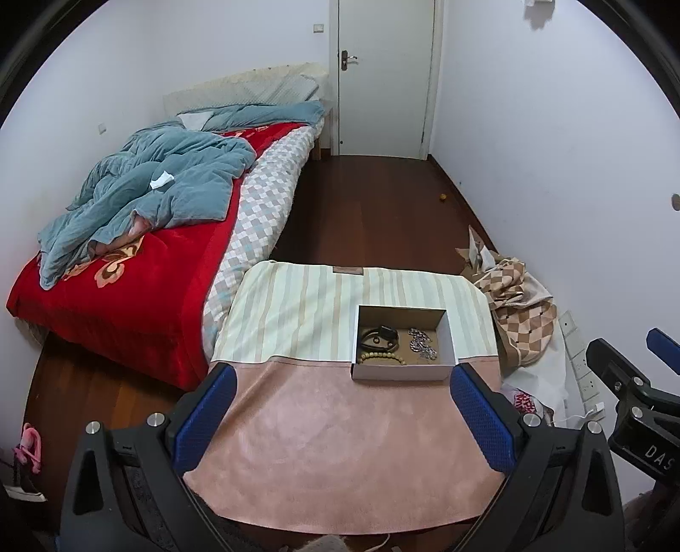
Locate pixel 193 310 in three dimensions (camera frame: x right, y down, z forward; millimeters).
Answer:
(-319, 48, 491)

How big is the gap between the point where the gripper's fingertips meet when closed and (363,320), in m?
0.383

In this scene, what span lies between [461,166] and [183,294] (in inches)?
73.97

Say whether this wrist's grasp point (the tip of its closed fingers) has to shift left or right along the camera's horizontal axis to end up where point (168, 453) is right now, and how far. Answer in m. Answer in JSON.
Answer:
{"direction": "left", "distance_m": 0.054}

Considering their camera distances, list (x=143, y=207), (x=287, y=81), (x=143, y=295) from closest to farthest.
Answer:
1. (x=143, y=295)
2. (x=143, y=207)
3. (x=287, y=81)

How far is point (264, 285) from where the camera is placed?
0.592m

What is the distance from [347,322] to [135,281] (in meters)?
0.558

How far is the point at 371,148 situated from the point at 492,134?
1310 millimetres

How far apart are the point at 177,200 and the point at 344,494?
0.870 m

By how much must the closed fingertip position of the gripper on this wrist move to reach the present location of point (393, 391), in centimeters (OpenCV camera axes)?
(9.3, 15.3, 31.0)

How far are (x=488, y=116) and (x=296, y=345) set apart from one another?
159.2cm

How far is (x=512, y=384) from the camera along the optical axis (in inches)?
29.19

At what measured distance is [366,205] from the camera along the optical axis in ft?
5.412

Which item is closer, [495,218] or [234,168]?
[234,168]

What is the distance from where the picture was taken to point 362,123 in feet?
6.583

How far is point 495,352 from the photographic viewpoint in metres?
0.483

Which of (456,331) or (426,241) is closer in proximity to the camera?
(456,331)

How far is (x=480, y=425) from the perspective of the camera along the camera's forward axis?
8.0 centimetres

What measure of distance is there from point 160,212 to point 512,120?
1.588m

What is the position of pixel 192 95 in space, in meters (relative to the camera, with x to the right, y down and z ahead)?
(-1.344, -1.728, 1.570)

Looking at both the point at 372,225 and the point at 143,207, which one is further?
the point at 372,225

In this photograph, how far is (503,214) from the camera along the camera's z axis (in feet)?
3.834

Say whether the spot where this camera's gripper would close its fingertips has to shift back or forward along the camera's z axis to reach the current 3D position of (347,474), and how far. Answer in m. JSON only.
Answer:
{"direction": "forward", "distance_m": 0.211}

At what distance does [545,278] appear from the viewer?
2.841 ft

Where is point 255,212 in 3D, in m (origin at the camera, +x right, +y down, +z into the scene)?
(-0.274, -0.237, 0.770)

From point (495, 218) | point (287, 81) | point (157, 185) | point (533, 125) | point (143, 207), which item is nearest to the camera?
point (143, 207)

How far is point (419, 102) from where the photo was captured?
180.6 cm
